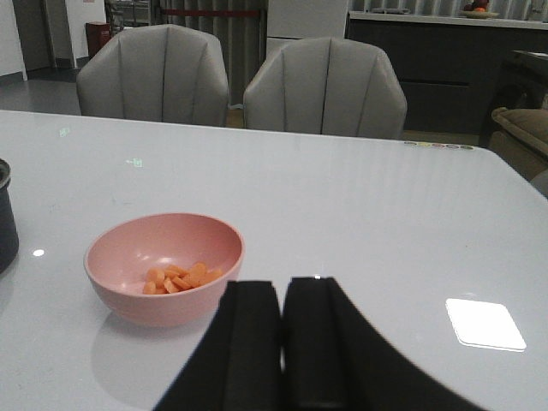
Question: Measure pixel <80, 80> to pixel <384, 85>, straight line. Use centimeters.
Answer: It's about 91.2 cm.

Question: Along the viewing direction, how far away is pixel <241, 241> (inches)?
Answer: 15.1 in from the camera.

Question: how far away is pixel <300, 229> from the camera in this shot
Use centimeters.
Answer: 52.7 cm from the camera.

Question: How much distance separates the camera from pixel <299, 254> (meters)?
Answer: It's about 0.474 m away.

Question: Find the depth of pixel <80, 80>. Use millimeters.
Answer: The camera is 1299 mm from pixel <80, 80>.

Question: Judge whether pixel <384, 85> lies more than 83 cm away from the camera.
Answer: Yep

